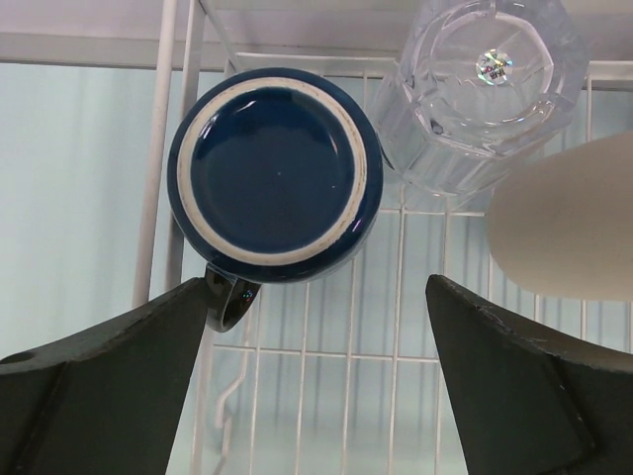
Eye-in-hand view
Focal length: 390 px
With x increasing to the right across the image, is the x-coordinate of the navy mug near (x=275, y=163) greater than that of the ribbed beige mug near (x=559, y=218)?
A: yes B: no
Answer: B
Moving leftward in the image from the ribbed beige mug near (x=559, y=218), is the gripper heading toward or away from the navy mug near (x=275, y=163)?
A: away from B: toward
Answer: B
